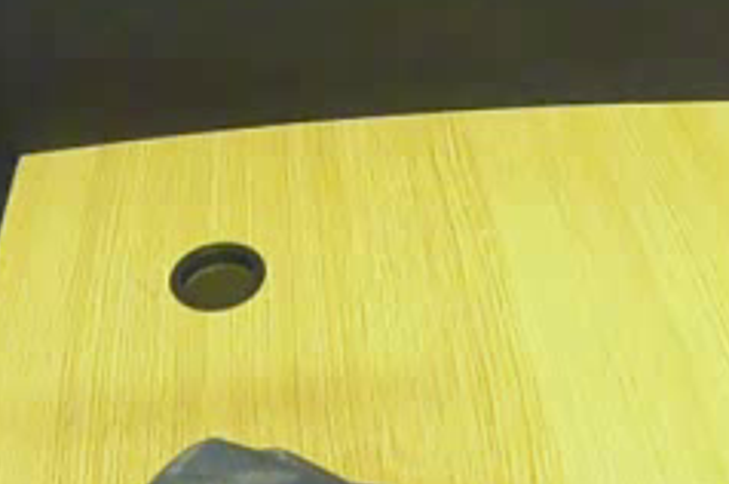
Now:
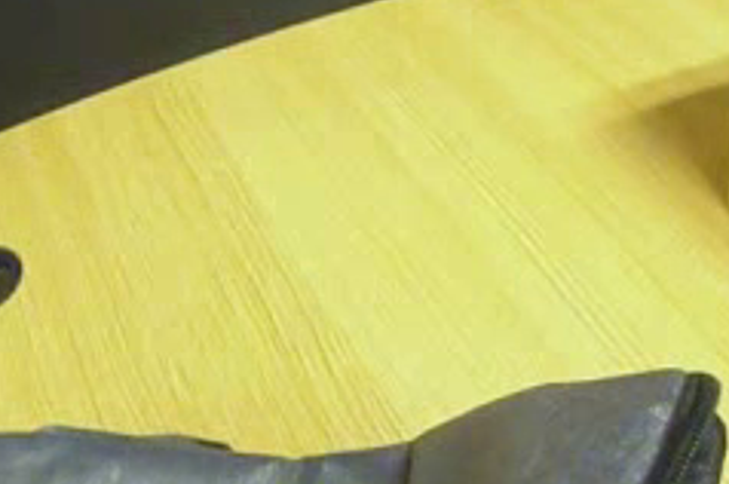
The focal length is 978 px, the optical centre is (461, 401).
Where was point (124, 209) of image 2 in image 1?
[377, 247]
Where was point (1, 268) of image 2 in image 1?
[244, 267]
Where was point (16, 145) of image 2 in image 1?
[289, 145]
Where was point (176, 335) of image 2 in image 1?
[394, 390]
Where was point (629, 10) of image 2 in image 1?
out of view
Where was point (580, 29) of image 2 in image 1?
out of view
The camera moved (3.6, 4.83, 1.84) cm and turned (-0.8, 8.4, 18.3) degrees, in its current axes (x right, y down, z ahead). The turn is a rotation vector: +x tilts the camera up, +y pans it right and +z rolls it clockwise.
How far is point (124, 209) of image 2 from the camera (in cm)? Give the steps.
In image 1: (377, 247)
Lens distortion: too large to triangulate
Depth by eye ≈ 54.9 cm
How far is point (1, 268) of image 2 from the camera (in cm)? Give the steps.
In image 1: (244, 267)
Lens distortion: too large to triangulate
Depth by eye ≈ 52.4 cm
